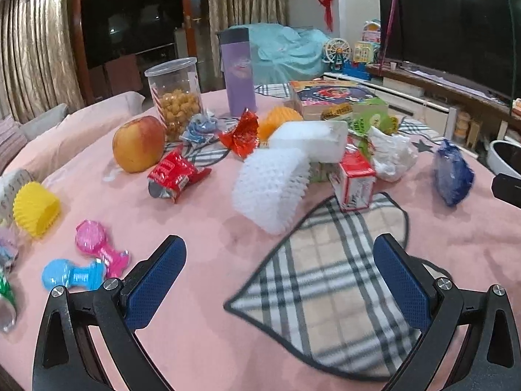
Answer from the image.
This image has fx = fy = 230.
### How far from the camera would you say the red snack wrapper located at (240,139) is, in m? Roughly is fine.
0.32

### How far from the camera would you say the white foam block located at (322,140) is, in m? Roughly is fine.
0.22

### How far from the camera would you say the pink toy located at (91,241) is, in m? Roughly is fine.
0.17

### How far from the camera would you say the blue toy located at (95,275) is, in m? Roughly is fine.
0.14

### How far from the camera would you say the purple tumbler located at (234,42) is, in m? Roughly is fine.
0.39

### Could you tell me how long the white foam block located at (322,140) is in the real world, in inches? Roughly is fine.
3

